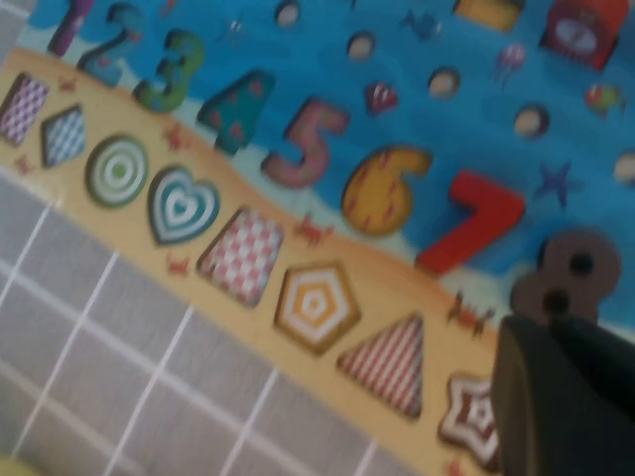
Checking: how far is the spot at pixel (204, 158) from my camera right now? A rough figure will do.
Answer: 10 inches, roughly.
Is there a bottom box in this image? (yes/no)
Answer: No.
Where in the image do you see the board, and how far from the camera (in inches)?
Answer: (249, 130), 10 inches
